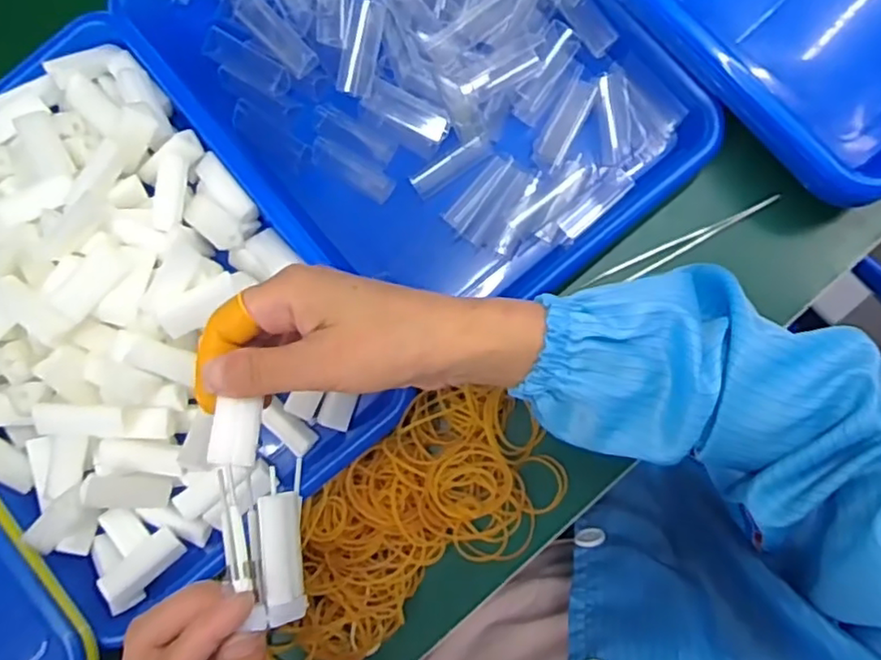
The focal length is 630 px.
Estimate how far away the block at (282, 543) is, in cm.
27.9
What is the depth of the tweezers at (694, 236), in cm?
38.7
